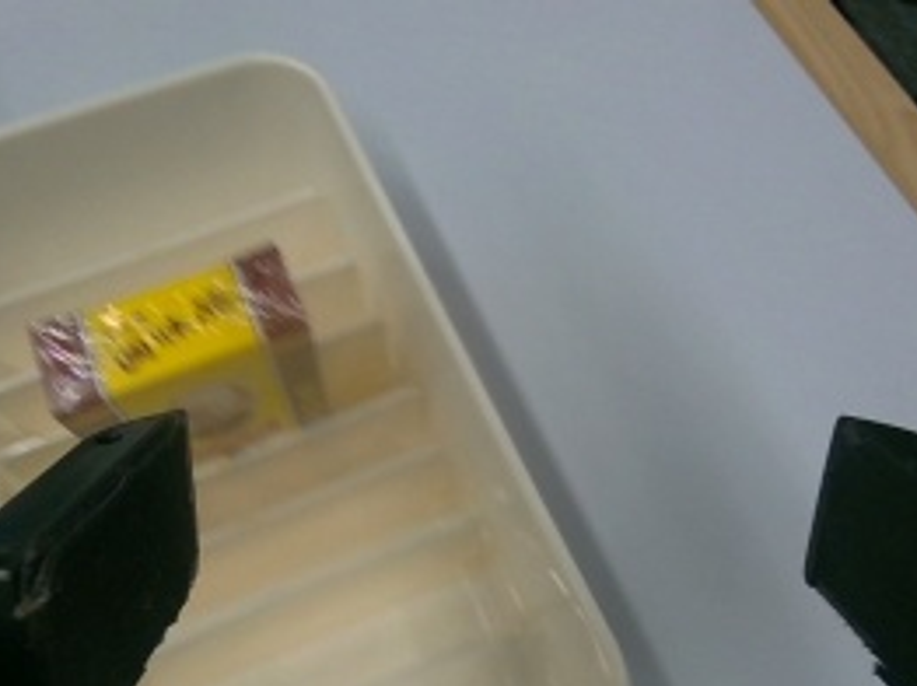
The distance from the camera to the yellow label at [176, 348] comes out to 7 in.
